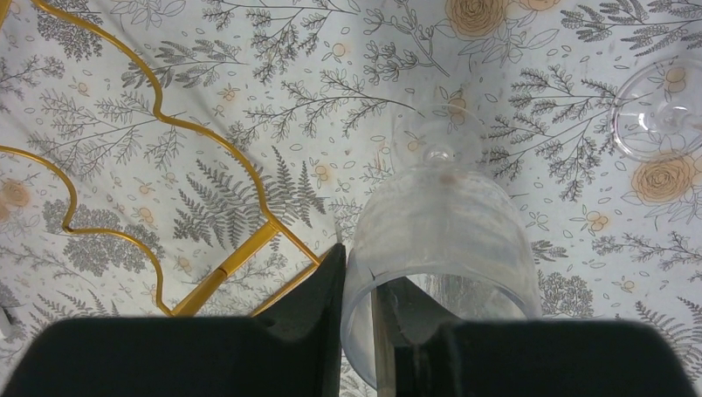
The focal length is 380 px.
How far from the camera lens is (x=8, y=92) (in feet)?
1.108

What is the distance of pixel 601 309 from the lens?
1.023 ft

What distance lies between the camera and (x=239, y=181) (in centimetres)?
32.9

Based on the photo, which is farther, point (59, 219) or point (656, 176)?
point (59, 219)

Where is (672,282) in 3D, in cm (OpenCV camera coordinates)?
(25.8, 6.7, 29.1)

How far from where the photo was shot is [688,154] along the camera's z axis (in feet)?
0.833

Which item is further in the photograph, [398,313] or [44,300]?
[44,300]

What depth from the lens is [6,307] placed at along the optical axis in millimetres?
455

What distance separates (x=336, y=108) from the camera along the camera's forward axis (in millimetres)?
289

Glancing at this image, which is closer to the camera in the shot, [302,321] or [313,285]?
[302,321]

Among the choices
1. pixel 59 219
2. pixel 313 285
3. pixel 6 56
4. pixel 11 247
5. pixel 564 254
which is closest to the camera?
pixel 313 285

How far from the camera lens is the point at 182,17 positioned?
284 millimetres

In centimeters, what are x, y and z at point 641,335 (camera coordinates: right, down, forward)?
(2.5, 1.2, 3.1)

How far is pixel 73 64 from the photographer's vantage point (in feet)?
1.035

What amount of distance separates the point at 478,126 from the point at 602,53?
3.50 inches

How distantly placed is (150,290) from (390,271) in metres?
0.375

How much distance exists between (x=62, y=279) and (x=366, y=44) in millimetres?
412

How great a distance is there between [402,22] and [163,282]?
33.6 centimetres

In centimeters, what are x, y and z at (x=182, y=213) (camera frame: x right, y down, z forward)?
(-15.7, 1.4, 35.3)

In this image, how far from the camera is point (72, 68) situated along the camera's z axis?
0.317 metres

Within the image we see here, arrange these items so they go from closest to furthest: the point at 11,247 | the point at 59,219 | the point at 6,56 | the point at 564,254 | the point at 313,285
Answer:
1. the point at 313,285
2. the point at 564,254
3. the point at 6,56
4. the point at 59,219
5. the point at 11,247

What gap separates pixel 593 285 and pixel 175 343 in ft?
1.159

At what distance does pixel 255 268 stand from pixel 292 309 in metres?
0.294
